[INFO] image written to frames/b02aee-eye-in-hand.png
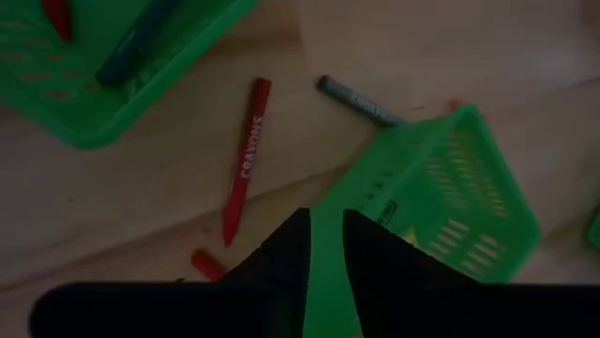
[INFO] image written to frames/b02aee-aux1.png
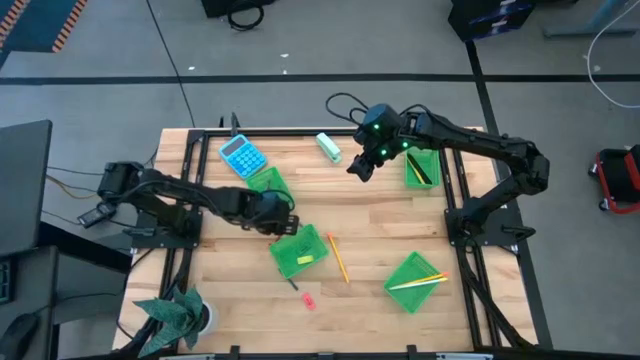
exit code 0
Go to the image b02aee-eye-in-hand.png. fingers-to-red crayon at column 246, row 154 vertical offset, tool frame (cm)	1 up
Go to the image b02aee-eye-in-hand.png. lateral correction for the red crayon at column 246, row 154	left
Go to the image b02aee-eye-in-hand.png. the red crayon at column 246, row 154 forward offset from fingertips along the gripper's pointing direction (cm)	5
